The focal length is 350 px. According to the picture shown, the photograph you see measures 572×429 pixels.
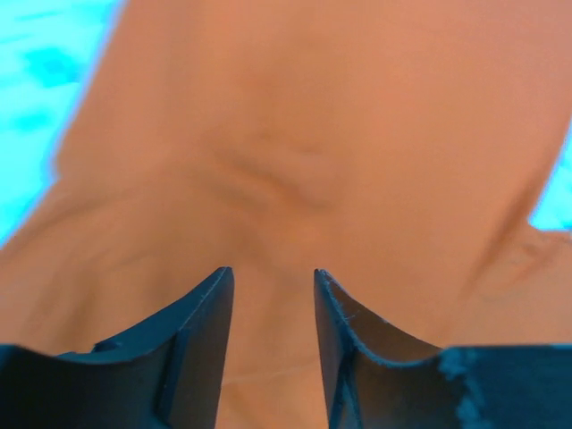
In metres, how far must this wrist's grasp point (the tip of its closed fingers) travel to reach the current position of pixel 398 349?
0.086

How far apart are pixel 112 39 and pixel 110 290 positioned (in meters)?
0.148

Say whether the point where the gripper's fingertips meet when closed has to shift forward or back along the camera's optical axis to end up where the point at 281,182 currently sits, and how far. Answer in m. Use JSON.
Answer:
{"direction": "forward", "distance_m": 0.082}

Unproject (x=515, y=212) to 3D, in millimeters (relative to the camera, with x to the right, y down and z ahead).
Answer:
(178, -4, 274)

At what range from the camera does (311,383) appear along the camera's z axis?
0.246 meters

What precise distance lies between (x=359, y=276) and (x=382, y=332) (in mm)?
170

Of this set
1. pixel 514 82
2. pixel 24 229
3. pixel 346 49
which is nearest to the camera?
pixel 24 229

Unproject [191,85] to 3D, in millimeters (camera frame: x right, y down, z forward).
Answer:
(-61, -81, 213)

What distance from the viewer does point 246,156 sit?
0.223m

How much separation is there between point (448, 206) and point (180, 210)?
0.191m

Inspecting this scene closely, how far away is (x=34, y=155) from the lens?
196 millimetres

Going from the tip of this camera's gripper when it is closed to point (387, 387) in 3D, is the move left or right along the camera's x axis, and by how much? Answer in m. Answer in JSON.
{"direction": "right", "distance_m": 0.021}

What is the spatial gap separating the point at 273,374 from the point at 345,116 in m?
0.183

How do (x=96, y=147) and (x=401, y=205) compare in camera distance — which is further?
(x=401, y=205)

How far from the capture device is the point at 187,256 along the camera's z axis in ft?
0.721

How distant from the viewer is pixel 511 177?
27.1cm

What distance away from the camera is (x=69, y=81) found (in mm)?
197

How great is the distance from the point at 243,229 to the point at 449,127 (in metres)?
0.167

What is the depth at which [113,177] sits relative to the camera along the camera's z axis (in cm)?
20.7

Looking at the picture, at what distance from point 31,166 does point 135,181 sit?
0.184ft

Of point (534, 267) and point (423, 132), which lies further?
point (534, 267)

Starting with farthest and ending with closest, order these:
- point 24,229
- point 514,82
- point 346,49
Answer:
1. point 514,82
2. point 346,49
3. point 24,229

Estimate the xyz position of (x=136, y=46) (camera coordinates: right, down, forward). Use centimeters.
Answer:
(-9.2, -10.1, 20.4)

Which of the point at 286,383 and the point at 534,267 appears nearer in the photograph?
the point at 286,383

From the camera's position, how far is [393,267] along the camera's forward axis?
0.253 m

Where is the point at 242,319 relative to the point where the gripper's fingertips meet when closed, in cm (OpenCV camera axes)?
(-2.4, 4.3, 8.3)

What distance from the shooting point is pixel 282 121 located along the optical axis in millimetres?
227
